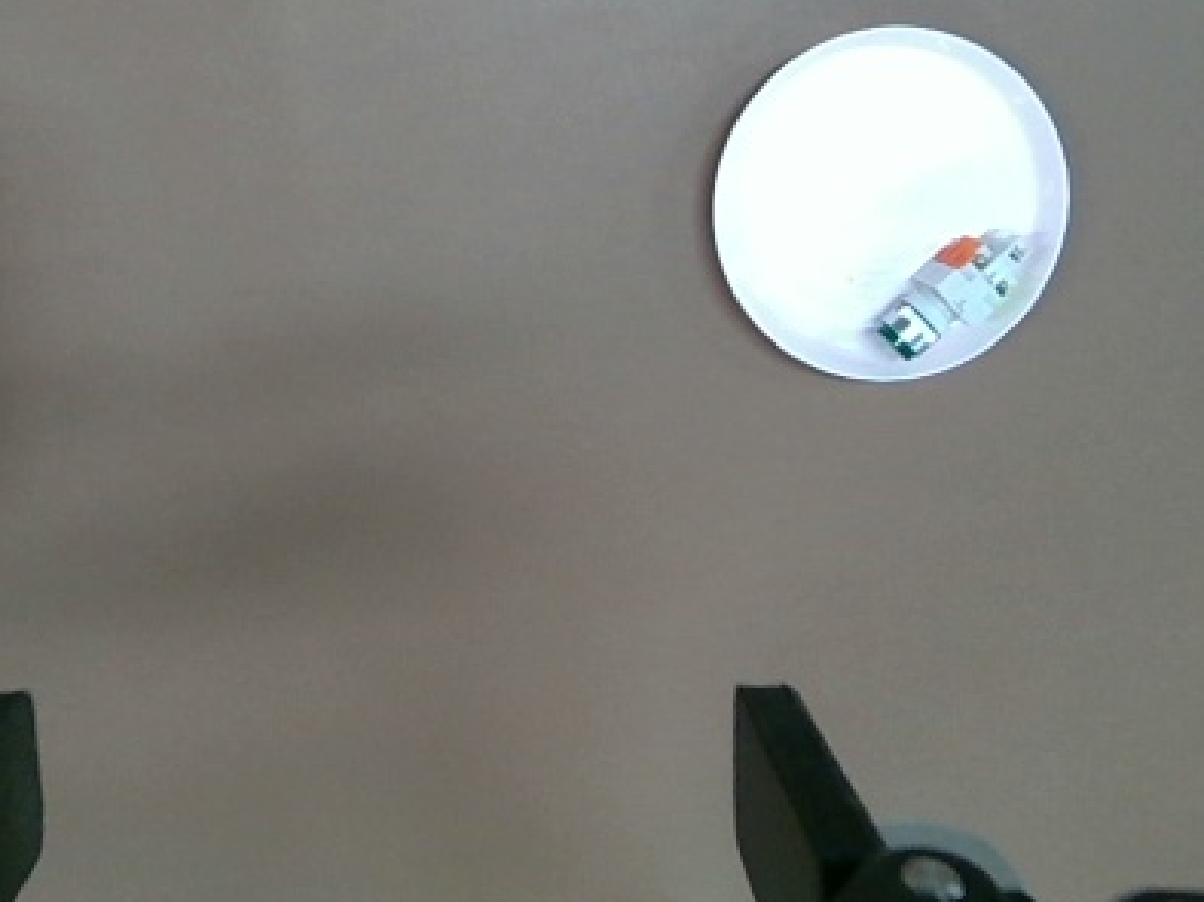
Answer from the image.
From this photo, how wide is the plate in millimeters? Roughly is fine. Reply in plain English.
The plate measures 186 millimetres across.
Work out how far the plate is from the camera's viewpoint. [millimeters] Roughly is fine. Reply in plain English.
From the viewpoint of this photo, the plate is 624 millimetres away.
